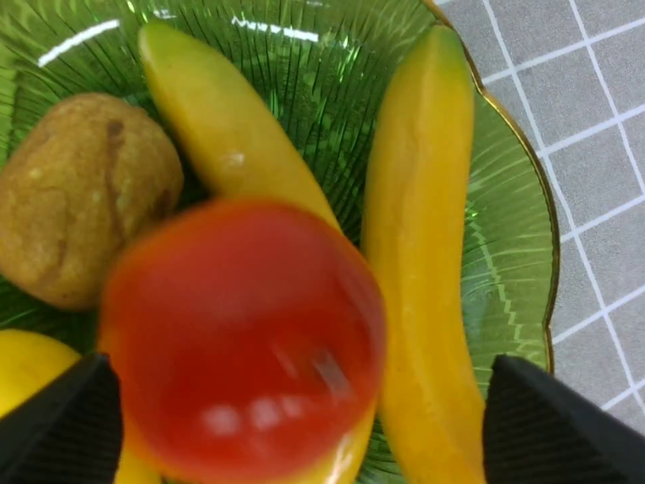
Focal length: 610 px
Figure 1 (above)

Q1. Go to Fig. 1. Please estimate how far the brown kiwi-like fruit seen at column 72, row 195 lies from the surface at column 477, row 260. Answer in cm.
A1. 15.4 cm

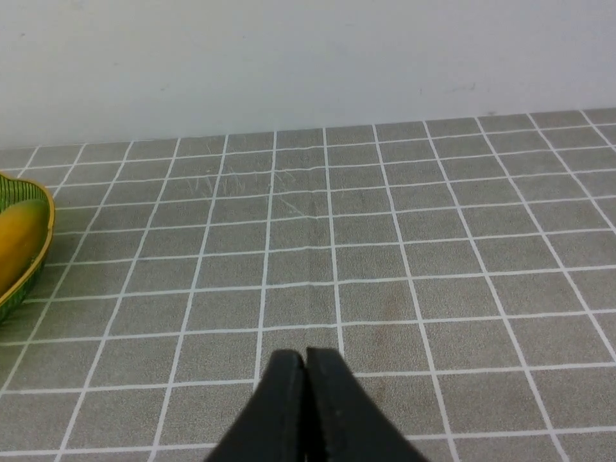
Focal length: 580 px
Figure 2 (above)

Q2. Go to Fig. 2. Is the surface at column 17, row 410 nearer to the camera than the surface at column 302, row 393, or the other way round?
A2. the surface at column 302, row 393

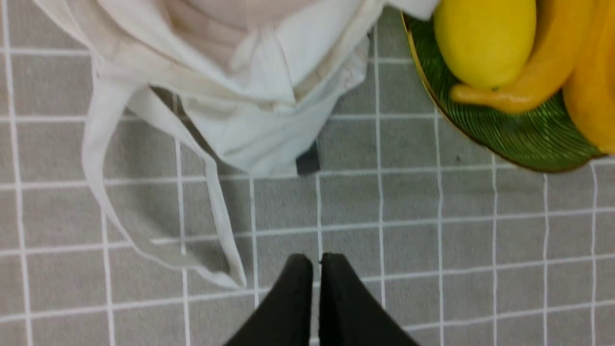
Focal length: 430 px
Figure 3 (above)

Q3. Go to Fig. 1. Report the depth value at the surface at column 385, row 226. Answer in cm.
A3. 20.8 cm

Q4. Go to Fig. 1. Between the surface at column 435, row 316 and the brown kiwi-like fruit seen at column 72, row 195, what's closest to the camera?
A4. the brown kiwi-like fruit seen at column 72, row 195

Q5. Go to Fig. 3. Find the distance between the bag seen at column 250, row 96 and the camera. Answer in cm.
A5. 23.4 cm

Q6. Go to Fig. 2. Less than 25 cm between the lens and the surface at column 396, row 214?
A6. no

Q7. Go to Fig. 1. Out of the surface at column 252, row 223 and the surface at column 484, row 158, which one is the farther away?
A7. the surface at column 484, row 158

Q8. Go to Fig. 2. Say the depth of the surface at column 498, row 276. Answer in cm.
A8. 37.8 cm

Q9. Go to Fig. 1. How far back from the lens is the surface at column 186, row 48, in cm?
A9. 19.7 cm

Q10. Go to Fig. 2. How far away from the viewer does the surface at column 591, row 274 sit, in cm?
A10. 37.5 cm

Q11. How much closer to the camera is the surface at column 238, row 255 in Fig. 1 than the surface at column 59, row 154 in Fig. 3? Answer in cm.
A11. 12.8 cm

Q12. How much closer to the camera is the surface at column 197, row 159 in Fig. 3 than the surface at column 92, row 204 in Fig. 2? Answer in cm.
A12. 19.2 cm

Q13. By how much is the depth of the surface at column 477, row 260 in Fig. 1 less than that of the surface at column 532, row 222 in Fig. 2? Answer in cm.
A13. 18.3 cm

